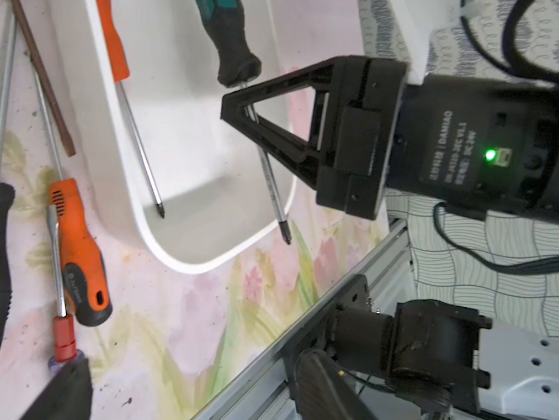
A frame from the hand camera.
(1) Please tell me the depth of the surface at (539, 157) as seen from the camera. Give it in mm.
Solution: 177
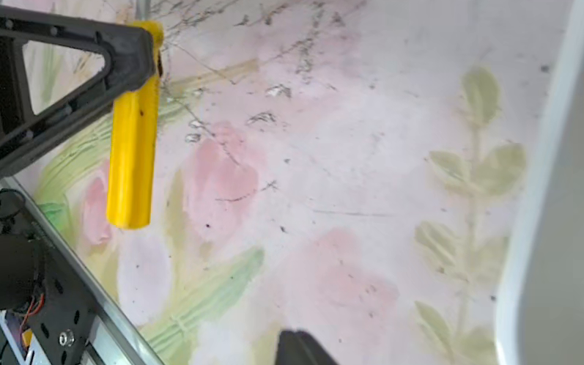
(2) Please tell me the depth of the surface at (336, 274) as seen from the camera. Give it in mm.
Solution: 289
